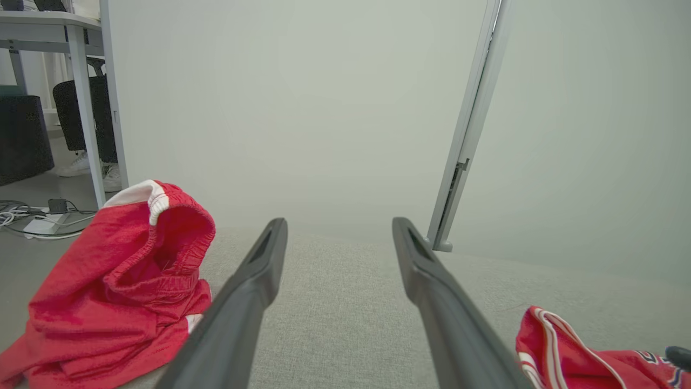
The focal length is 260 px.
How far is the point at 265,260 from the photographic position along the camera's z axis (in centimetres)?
8.0

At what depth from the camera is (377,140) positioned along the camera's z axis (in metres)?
0.728

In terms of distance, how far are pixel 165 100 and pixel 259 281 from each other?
33.59 inches

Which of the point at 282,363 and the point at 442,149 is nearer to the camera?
the point at 282,363

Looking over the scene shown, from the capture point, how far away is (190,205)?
0.220 m

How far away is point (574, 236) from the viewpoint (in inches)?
31.03

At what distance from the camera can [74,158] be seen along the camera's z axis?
1.637 m

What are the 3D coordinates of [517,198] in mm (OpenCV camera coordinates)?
(503, -26, 757)

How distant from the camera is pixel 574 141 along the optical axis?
0.692 m

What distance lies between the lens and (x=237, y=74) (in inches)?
26.89

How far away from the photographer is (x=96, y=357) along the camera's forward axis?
202 millimetres

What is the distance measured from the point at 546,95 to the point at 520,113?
0.243 feet

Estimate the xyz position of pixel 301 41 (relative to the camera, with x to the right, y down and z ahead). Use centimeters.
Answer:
(-10.8, -41.2, 65.0)

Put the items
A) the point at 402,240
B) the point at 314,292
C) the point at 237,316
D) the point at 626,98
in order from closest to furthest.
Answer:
the point at 237,316
the point at 402,240
the point at 314,292
the point at 626,98

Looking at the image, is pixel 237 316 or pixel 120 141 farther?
pixel 120 141

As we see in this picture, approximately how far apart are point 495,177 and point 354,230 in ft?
1.430

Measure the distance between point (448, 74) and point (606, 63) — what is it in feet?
1.304
